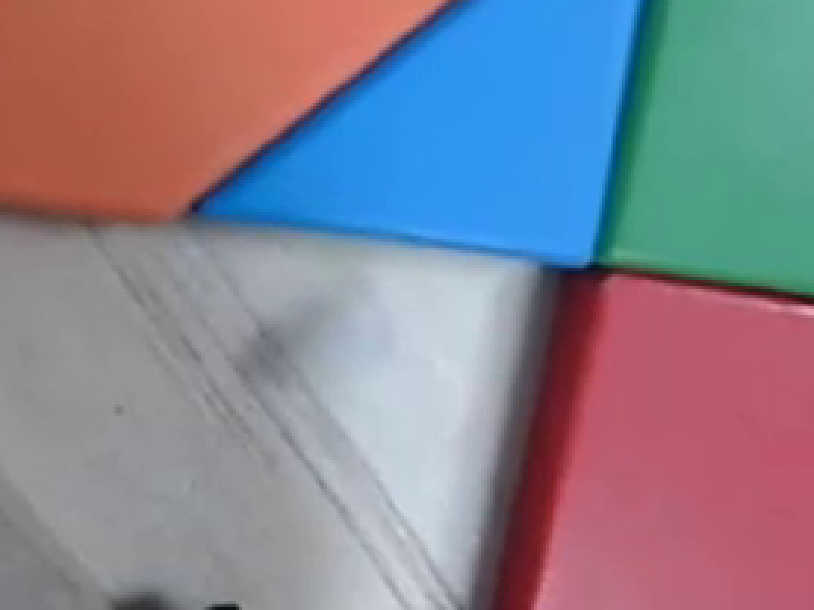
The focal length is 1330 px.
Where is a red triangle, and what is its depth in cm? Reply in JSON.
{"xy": [774, 487], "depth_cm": 13.1}
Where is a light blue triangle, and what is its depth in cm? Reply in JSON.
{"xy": [473, 137], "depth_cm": 11.7}
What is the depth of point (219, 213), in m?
0.12
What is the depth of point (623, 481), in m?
0.13
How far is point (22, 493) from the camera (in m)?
0.12
